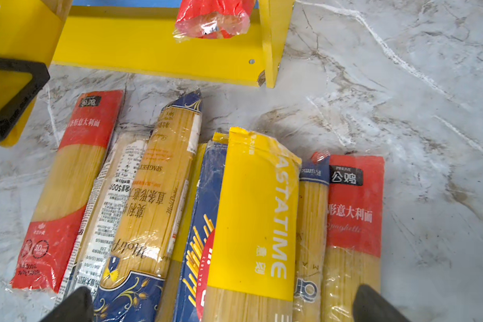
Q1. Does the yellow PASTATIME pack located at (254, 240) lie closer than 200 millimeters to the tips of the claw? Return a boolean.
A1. True

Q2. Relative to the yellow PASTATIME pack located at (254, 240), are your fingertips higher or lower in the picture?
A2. Lower.

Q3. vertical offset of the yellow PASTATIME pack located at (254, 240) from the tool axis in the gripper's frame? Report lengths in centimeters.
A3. Down: 9.5 centimeters.

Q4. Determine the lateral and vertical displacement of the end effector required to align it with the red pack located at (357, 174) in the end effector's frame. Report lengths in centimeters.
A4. Right: 15.2 centimeters, down: 7.2 centimeters.

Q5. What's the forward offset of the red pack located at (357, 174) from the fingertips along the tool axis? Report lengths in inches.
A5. 7.4 inches.

